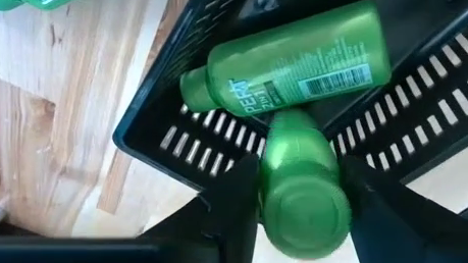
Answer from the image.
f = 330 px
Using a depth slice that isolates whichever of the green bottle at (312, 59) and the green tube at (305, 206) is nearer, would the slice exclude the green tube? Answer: no
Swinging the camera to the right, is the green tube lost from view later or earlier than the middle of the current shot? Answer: later
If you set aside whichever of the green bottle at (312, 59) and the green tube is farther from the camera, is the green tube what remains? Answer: yes
